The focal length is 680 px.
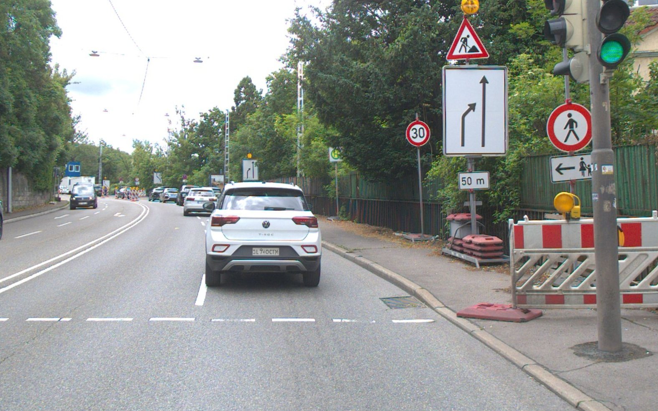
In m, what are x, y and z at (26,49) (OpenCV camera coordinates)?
(-15.31, -7.54, 33.64)

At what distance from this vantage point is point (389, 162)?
753 inches

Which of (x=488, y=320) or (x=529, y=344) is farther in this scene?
(x=488, y=320)

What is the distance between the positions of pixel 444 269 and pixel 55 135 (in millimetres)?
39267

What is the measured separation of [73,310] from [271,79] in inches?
1630

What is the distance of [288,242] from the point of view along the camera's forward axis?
949 cm

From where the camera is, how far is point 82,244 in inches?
683

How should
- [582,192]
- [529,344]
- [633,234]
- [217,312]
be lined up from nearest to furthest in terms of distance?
[529,344]
[633,234]
[217,312]
[582,192]

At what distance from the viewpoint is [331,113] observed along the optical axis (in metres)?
20.0

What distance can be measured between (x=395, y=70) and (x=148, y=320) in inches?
468

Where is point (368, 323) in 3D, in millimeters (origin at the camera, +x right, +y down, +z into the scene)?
(455, 1280, 7748)

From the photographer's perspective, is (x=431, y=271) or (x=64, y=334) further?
(x=431, y=271)

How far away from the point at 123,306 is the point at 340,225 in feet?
53.6

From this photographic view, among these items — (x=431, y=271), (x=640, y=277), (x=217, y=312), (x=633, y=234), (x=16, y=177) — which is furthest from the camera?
(x=16, y=177)

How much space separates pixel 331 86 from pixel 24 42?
22.7 metres

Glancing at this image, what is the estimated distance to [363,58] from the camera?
66.1 feet

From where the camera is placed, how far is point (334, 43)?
2105cm

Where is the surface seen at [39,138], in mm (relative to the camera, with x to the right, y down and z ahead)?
(-15850, -3490, 36607)

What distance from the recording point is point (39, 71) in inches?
1519

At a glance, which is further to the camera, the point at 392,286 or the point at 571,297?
the point at 392,286

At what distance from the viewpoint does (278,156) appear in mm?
54488

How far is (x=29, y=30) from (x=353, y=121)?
75.6 feet

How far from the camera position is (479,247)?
1231cm
